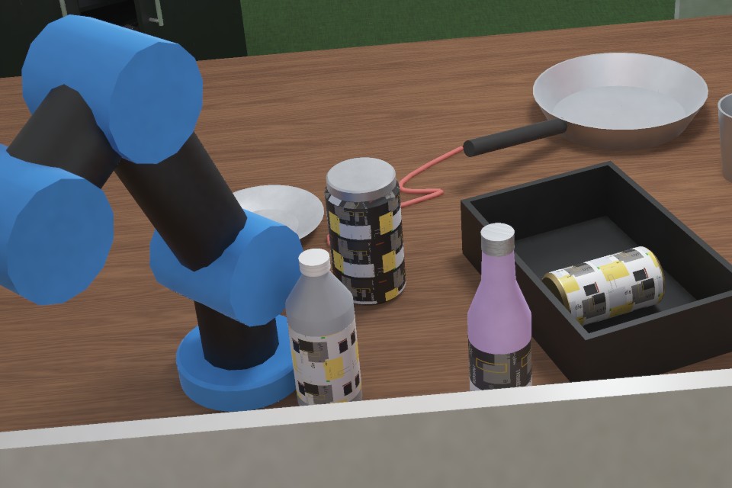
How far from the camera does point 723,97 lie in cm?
160.8

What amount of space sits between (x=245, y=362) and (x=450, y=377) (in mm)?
215

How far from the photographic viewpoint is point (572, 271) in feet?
4.468

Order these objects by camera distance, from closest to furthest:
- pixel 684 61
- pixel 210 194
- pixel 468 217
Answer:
1. pixel 210 194
2. pixel 468 217
3. pixel 684 61

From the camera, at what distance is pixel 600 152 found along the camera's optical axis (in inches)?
67.45

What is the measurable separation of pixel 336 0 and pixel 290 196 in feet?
7.732

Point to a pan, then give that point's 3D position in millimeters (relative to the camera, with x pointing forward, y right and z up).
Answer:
(608, 104), at (1819, 349, 201)

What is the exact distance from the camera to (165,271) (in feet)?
4.182

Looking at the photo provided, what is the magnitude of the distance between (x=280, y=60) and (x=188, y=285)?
84.7cm

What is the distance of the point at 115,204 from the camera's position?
1690 mm

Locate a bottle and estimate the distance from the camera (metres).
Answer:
(499, 318), 1.163 metres

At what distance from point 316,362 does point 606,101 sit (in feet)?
2.515

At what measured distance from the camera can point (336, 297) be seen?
1.235 m

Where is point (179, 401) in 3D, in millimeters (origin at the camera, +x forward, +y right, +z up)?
(1336, -196, -166)

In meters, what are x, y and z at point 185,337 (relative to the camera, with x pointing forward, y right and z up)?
(1.371, -0.195, -0.101)

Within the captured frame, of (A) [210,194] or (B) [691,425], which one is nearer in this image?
(B) [691,425]

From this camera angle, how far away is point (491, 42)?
2036 millimetres

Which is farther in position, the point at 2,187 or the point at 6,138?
the point at 6,138

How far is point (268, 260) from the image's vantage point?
4.100 ft
